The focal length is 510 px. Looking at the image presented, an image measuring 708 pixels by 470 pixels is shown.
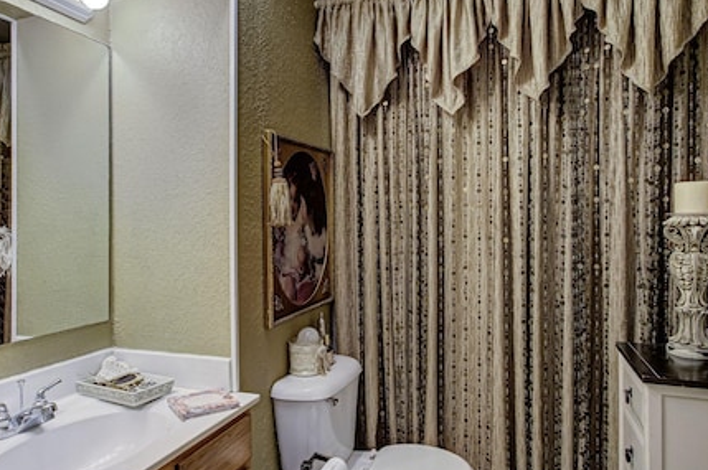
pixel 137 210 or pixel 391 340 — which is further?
pixel 391 340

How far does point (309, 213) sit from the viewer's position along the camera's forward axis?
90.7 inches

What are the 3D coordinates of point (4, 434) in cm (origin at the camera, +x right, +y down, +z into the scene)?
(-92, 52, 129)

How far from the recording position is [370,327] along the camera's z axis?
2.51m

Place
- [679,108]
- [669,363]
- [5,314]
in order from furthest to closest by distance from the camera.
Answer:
[679,108]
[669,363]
[5,314]

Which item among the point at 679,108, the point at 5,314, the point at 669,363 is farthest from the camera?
the point at 679,108

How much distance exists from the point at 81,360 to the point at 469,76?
1.98m

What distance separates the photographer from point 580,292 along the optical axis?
7.55 feet

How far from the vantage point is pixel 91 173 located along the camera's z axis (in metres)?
1.76

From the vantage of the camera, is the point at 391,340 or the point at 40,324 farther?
the point at 391,340

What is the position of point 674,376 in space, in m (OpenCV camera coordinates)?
(0.97, 0.43, 1.62)

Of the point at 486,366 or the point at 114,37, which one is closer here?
the point at 114,37

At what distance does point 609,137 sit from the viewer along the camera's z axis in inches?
88.8

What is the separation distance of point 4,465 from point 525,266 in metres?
2.02

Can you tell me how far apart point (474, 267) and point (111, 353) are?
5.18ft

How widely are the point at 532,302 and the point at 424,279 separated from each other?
1.59 ft

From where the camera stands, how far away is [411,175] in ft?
8.19

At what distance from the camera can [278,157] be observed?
199 cm

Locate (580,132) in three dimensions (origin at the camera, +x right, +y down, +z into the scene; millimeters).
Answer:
(977, -444, 2301)

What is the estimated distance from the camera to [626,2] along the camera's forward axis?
2088mm

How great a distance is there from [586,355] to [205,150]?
1.80 m

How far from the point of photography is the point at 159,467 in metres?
1.19

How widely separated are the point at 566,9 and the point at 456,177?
2.67 ft
